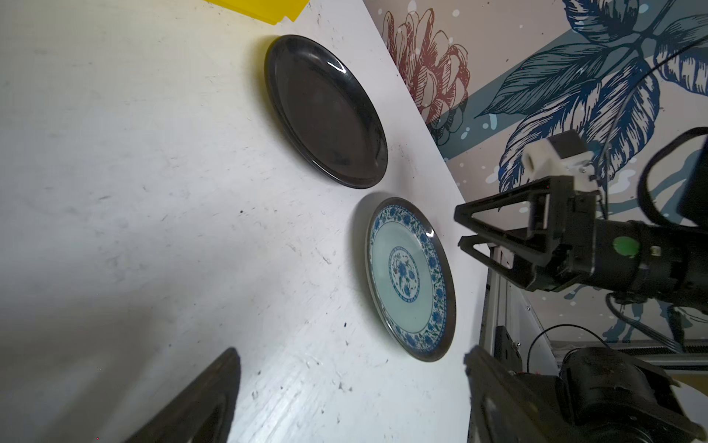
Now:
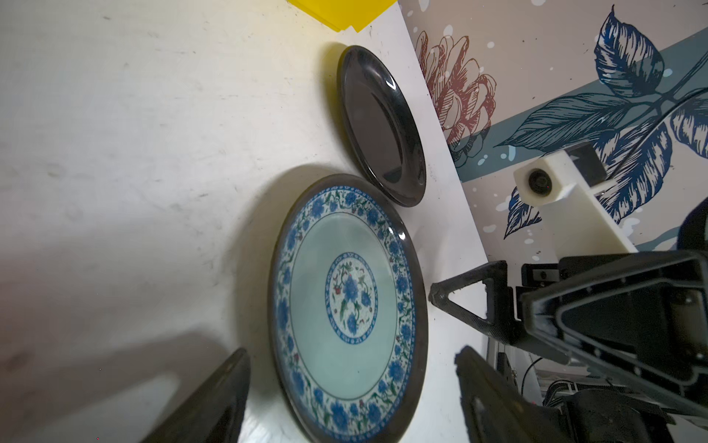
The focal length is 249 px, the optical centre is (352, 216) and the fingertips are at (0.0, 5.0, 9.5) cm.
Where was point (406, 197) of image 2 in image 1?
[361, 178]
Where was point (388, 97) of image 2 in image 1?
[336, 81]
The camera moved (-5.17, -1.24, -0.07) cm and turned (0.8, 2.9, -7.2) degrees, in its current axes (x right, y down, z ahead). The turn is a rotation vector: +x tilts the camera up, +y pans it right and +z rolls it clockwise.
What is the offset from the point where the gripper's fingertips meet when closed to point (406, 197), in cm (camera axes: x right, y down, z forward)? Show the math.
Match in image 1: (361, 178)
Lens distortion: small
Without the rotation = (361, 178) rotated by (-0.8, -2.9, 7.2) degrees = (353, 182)
Disparity in x = 353 - 406 = -53 px
Pixels from centre = 353 - 352 = 1 px
Depth = (focal length * move right - pixels from centre * move ahead) / disparity = (249 * (-5.17) - 1 * (-0.07)) / (-53) = (-1287.33 - (-0.07)) / (-53) = -1287.26 / (-53) = 24.3 cm
Right of the camera ~ 5.3 cm
Down from the camera ~ -1.7 cm
Offset = (right, down, depth) - fingertips = (5.3, -1.7, 24.3) - (0.0, 5.0, 9.5) = (5.3, -6.7, 14.8) cm
If I closed now, would that point be between the fingertips? no
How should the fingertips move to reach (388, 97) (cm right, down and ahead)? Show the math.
Match in image 1: (336, 81)
Lens distortion: small
Without the rotation = (336, 81) rotated by (-0.8, -2.9, 7.2) degrees = (340, 83)
Disparity in x = 340 - 388 = -48 px
Pixels from centre = 340 - 352 = -12 px
Depth = (focal length * move right - pixels from centre * move ahead) / disparity = (249 * (-5.17) - (-12) * (-0.07)) / (-48) = (-1287.33 - 0.84) / (-48) = -1288.17 / (-48) = 26.8 cm
Right of the camera ~ 3.9 cm
Down from the camera ~ -12.0 cm
Offset = (right, down, depth) - fingertips = (3.9, -12.0, 26.8) - (0.0, 5.0, 9.5) = (3.9, -17.0, 17.3) cm
If I closed now, would that point be between the fingertips? no
